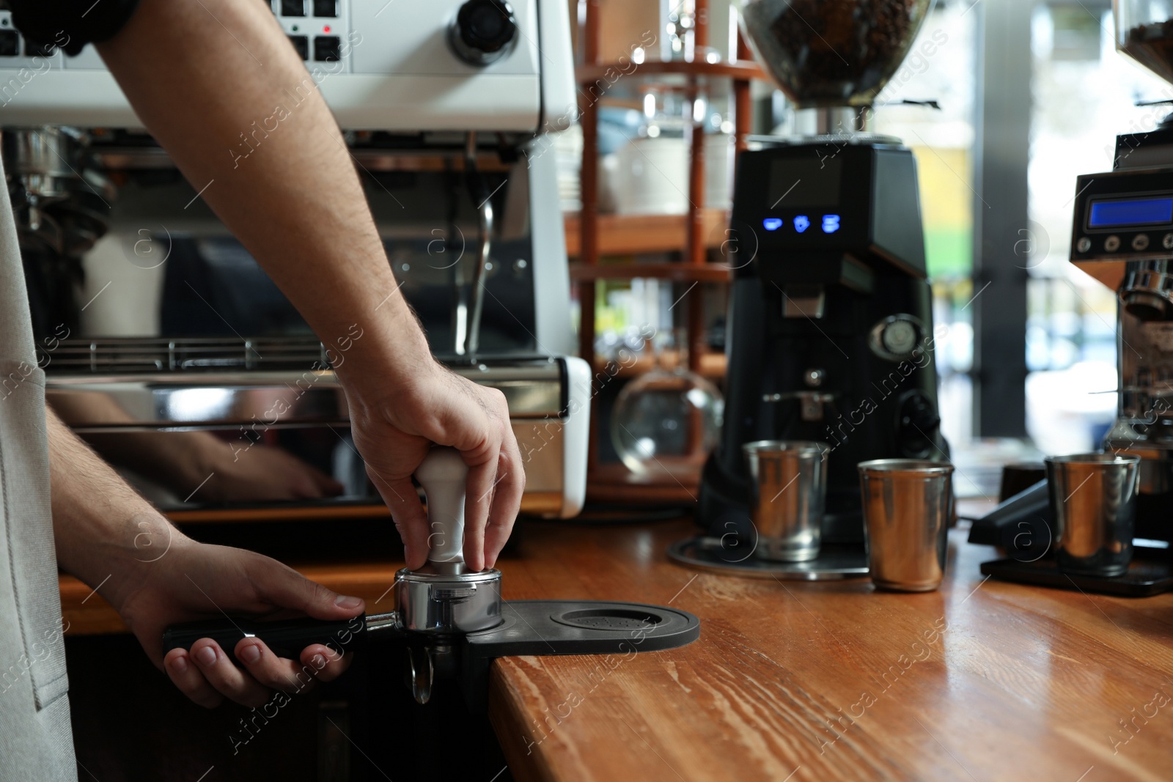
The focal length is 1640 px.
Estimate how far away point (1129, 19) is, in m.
1.201
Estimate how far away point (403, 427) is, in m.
0.965
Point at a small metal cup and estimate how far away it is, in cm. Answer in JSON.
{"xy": [906, 521], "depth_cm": 113.0}
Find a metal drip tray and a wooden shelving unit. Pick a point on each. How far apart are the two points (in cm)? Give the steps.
Metal drip tray: at (766, 569), depth ~ 119.9 cm
Wooden shelving unit: at (644, 232), depth ~ 200.9 cm
Difference across the image ~ 33.0 cm
Depth difference = 200.9 - 119.9 = 81.0 cm
Total distance = sqrt(difference across the image**2 + depth difference**2) = sqrt(33.0**2 + 81.0**2) = 87.5 cm
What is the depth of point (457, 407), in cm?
96.2
